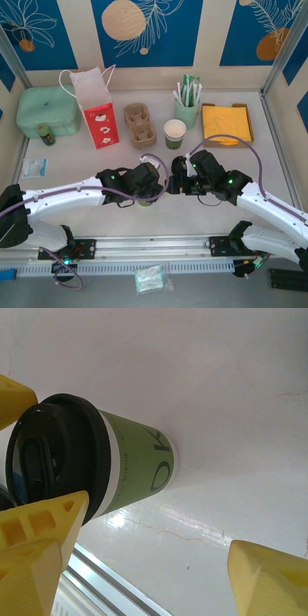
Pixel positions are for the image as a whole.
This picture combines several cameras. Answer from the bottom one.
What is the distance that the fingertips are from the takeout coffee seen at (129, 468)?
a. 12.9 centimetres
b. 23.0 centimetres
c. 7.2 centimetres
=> c
